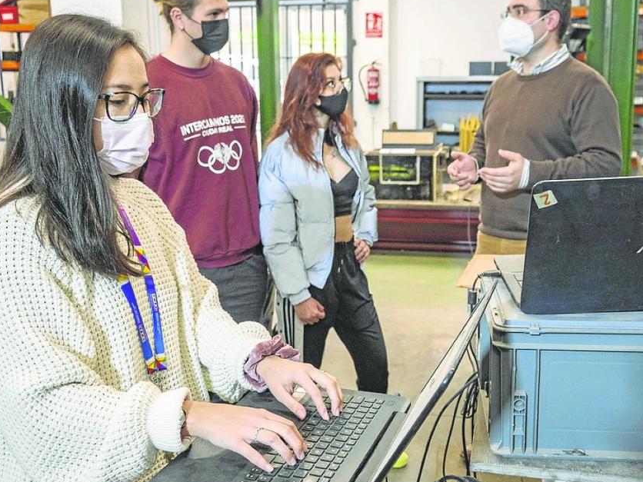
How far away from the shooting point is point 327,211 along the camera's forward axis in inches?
89.7

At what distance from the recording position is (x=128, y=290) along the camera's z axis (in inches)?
43.2

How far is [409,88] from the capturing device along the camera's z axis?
7653 millimetres

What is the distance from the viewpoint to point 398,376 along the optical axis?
333cm

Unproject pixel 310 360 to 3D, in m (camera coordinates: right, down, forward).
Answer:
(-0.04, 0.40, 2.41)

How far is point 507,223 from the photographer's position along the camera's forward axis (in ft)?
7.37

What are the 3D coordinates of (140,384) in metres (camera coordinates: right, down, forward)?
(-0.24, 0.19, 0.97)

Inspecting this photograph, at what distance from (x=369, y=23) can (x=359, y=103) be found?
833 millimetres

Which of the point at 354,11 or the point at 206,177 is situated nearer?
the point at 206,177

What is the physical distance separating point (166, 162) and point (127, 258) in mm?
1026

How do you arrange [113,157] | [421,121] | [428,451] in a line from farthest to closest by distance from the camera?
[421,121]
[428,451]
[113,157]

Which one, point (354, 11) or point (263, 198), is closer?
point (263, 198)

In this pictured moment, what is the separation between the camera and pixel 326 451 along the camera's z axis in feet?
3.19

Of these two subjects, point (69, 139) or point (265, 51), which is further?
point (265, 51)

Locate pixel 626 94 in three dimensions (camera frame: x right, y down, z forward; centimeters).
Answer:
(140, -67, 328)

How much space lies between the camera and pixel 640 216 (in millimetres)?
1044

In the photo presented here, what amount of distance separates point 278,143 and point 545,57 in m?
0.88

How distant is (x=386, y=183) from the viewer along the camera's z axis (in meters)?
5.42

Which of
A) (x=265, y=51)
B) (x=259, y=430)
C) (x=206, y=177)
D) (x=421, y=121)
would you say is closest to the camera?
(x=259, y=430)

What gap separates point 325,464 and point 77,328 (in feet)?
1.24

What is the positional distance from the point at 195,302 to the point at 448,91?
6.27 m

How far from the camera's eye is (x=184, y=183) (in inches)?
82.2

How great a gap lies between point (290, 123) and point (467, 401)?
1.03m
